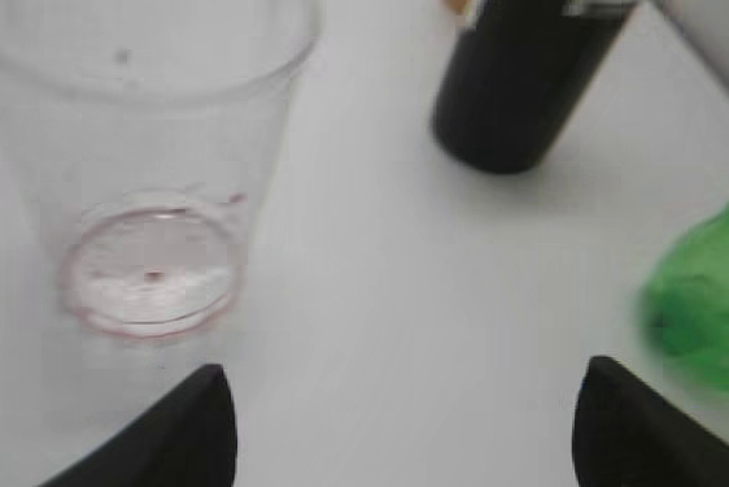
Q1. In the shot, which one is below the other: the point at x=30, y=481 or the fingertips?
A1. the point at x=30, y=481

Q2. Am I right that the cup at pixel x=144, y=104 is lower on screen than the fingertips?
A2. no

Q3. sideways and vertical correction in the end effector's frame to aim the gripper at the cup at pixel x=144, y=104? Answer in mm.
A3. 56 left, 51 up

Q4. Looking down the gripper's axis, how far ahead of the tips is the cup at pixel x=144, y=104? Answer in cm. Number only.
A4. 4.3

